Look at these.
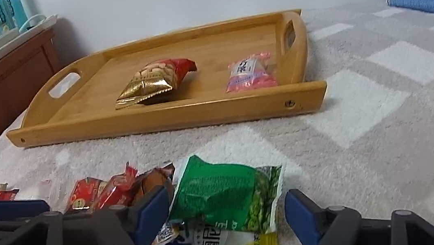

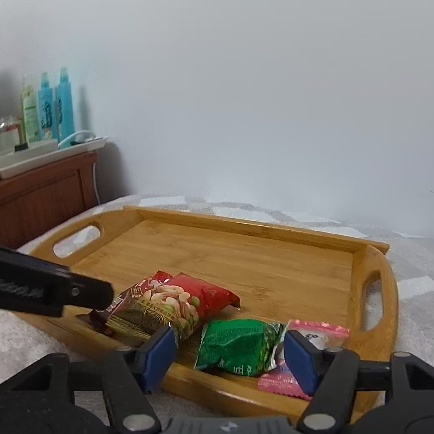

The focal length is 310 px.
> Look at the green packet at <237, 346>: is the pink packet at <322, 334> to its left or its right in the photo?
Right
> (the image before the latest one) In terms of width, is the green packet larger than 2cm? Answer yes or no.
Yes
